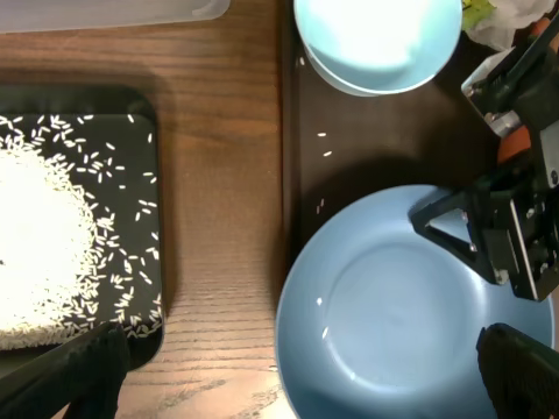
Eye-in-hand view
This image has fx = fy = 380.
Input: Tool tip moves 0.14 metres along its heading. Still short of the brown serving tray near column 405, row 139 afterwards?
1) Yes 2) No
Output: 1)
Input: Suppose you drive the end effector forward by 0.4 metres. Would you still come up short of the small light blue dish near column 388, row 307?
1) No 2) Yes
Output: 1)
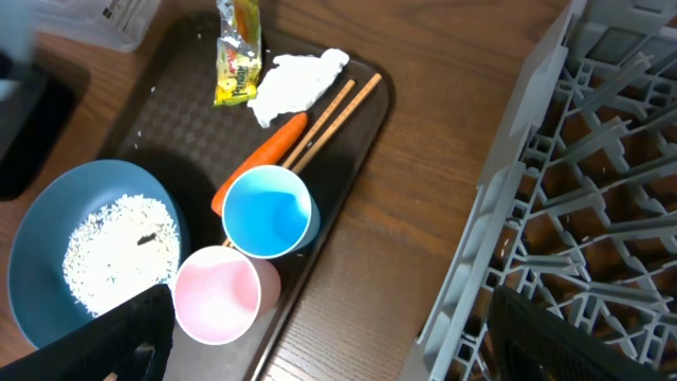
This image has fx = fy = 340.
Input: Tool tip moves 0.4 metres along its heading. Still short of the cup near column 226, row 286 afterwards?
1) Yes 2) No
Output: 2)
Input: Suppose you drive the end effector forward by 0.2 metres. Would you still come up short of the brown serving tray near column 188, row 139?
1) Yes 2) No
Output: 1)
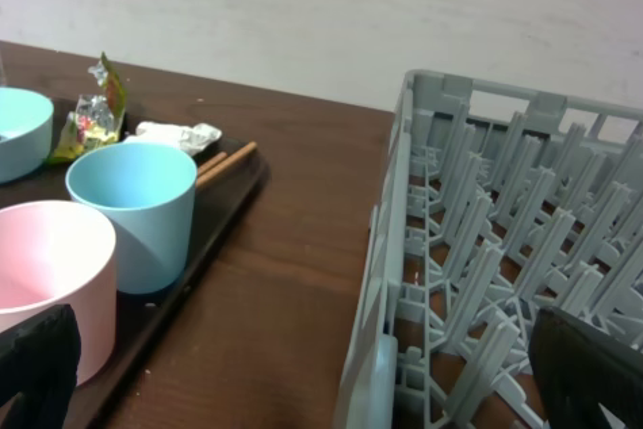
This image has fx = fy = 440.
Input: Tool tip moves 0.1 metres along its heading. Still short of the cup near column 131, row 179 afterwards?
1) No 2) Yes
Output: 2)
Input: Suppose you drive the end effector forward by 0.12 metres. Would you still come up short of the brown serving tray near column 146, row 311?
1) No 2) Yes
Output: 2)
